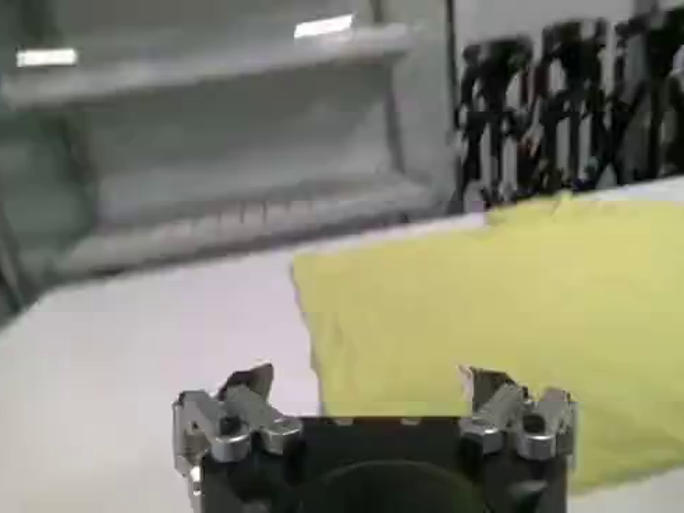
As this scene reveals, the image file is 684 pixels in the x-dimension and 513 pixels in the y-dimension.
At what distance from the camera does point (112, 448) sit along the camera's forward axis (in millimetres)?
263

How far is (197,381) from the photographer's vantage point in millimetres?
313

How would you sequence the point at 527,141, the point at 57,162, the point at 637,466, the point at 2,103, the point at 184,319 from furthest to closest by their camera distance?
the point at 527,141, the point at 57,162, the point at 2,103, the point at 184,319, the point at 637,466

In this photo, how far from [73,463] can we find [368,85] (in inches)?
51.07

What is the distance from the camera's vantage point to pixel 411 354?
0.314 m

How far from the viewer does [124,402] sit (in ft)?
0.989

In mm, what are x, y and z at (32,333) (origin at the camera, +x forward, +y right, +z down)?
(408, -278, 70)

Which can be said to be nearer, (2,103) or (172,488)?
(172,488)

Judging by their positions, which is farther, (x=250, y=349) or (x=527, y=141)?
(x=527, y=141)

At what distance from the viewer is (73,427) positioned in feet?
0.929

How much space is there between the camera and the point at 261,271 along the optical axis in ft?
1.583

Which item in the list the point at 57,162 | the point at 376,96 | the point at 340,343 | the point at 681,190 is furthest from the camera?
the point at 376,96

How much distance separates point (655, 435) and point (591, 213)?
0.357 m

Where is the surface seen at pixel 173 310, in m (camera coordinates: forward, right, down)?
(0.422, -0.155, 0.049)

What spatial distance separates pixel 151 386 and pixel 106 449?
0.188 ft

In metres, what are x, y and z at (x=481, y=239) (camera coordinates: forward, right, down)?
(0.494, 0.149, -0.019)

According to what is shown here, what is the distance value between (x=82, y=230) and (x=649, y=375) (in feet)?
3.641

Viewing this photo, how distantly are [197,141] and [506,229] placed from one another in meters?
1.076

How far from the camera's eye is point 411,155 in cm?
133.6

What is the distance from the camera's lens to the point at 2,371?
0.353 metres

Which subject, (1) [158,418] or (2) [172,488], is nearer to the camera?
(2) [172,488]

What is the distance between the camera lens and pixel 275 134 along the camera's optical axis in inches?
54.10

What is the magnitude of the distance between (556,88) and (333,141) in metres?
0.631
